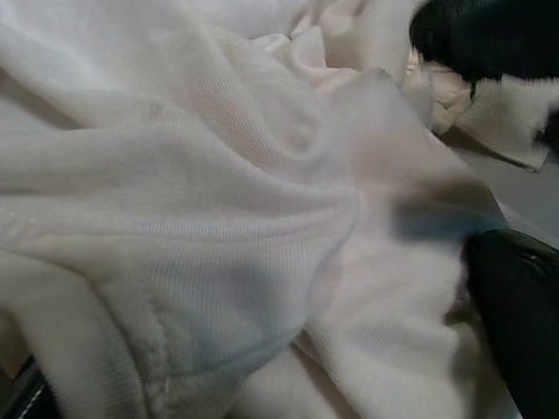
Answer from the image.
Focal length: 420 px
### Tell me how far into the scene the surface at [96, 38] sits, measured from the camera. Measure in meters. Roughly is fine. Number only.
0.10

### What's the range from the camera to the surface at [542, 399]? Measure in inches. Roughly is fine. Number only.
3

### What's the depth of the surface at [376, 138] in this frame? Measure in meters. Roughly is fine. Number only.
0.11

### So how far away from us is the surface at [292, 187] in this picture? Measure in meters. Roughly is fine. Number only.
0.08

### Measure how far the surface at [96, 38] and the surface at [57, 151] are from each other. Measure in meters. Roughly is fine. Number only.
0.04

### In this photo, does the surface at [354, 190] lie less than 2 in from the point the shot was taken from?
No.

